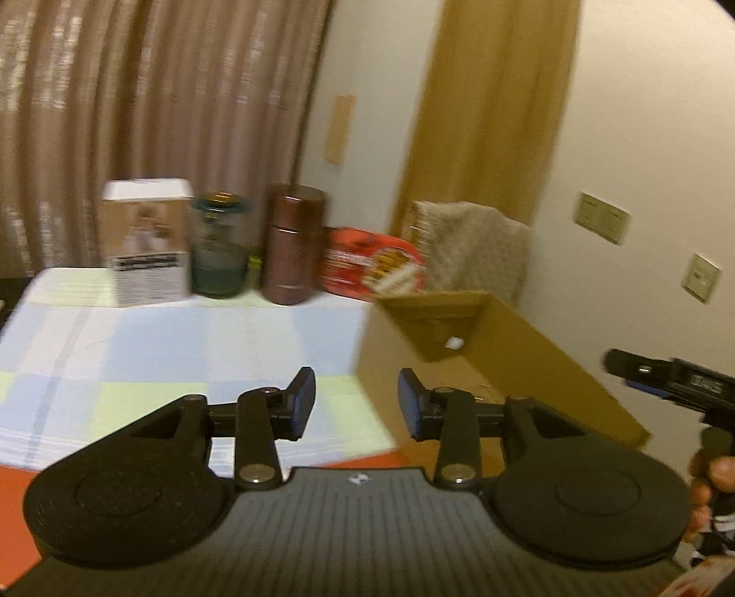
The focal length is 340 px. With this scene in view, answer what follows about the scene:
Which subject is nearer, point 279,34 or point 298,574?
point 298,574

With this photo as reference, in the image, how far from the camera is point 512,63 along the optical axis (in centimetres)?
65.1

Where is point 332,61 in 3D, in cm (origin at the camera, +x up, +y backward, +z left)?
(84.9, -105.7, 9.6)

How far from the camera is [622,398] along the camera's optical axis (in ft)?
2.21

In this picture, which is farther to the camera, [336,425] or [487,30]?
[487,30]

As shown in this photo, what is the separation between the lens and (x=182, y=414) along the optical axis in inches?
3.28

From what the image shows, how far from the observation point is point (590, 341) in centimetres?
78.2

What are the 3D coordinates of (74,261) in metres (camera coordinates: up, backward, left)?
(0.136, -1.138, 1.266)

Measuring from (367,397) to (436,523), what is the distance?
398mm

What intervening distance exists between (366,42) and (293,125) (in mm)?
555

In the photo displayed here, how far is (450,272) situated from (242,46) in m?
1.16

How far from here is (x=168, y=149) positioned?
3.789ft

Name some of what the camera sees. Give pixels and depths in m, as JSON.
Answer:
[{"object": "white-topped box", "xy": [149, 243], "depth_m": 0.449}]

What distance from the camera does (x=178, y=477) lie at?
2.10 inches

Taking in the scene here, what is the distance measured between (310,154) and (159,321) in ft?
3.22

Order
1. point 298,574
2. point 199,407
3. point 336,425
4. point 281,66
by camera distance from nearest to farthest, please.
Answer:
point 298,574, point 199,407, point 336,425, point 281,66

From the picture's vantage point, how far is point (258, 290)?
0.61 metres

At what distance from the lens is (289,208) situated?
529mm
